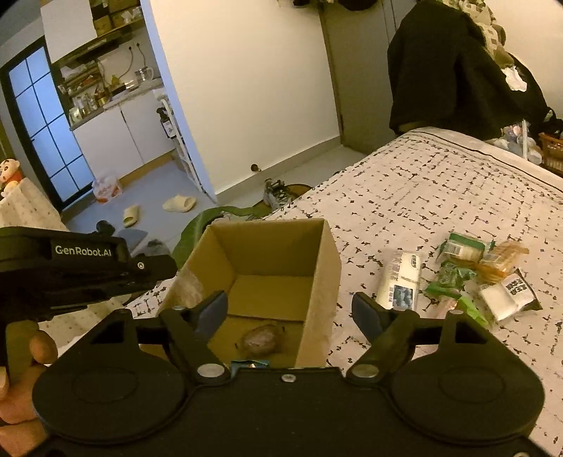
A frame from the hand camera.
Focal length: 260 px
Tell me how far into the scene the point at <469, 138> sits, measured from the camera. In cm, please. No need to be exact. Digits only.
51
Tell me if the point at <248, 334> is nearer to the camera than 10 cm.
Nope
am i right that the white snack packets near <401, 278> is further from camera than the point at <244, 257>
Nope
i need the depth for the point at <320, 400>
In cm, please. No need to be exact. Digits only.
5
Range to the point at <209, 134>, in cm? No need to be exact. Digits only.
121
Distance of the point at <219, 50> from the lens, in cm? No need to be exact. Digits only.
101
